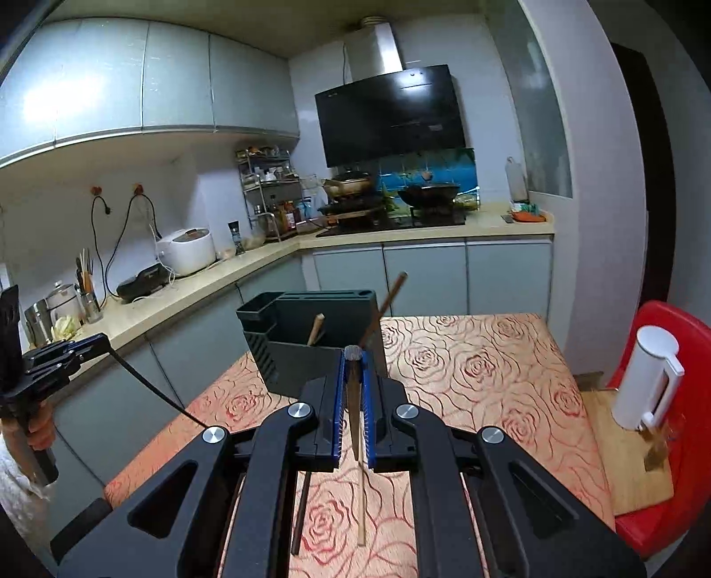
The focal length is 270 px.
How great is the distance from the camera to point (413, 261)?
1172mm

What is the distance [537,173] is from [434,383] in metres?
1.243

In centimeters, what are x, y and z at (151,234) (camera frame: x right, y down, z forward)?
(-111.1, -31.5, 118.7)

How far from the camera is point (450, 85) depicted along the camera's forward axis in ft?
3.672

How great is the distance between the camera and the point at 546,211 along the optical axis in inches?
36.77

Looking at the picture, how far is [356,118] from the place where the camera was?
1.399 meters

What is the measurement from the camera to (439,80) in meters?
1.130

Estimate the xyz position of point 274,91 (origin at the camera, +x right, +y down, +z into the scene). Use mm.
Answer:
(-519, -1323, 1403)

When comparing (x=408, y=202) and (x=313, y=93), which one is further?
(x=313, y=93)

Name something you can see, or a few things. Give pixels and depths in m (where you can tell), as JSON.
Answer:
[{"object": "black utensil holder", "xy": [307, 356], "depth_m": 0.374}, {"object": "white kettle", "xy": [649, 378]}, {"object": "red seat", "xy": [667, 525]}]

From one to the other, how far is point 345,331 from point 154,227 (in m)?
1.417

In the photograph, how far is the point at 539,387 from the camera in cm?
32.9

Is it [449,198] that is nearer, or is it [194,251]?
[194,251]

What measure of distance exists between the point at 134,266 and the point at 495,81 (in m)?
2.278

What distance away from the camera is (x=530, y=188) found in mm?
1218

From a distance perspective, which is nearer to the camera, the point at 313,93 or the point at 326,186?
the point at 326,186

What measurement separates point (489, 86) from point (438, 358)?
1.614 meters

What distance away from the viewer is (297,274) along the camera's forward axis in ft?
4.547
